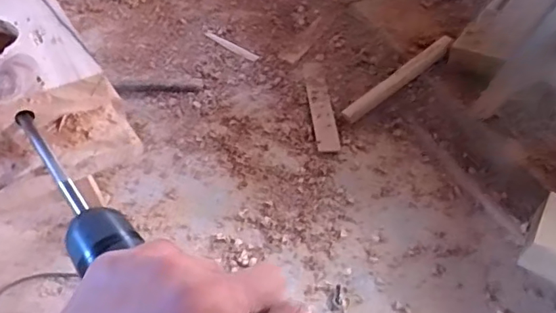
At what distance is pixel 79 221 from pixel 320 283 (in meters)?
0.818

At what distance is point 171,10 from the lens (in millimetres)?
1674

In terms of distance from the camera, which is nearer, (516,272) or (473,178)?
(516,272)

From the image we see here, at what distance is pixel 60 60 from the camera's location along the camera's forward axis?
0.380m

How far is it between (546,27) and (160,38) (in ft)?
3.405

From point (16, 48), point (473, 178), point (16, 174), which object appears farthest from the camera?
point (473, 178)

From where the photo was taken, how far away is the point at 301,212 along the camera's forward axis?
1184 mm

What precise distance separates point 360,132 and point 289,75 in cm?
28.5

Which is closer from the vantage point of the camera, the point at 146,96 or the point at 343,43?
the point at 146,96

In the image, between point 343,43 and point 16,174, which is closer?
point 16,174

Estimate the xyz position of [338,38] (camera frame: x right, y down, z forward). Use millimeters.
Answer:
(181, -354, 1576)

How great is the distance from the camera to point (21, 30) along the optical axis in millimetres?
402

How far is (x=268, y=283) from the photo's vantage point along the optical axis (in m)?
0.234

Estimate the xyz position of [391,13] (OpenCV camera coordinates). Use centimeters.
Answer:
(35.2, -44.4, 163.0)

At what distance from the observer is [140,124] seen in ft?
4.425

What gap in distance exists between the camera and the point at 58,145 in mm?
364

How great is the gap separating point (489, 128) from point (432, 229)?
0.307 m

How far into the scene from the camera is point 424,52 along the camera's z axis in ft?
4.622

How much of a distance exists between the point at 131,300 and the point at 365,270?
918mm

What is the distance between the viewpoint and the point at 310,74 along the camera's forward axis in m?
1.481

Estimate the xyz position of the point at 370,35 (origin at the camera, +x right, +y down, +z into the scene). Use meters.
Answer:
(0.278, -0.360, 1.566)

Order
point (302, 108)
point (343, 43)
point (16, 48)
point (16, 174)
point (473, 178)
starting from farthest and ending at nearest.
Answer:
point (343, 43), point (302, 108), point (473, 178), point (16, 48), point (16, 174)

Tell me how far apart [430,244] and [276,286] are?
0.957m
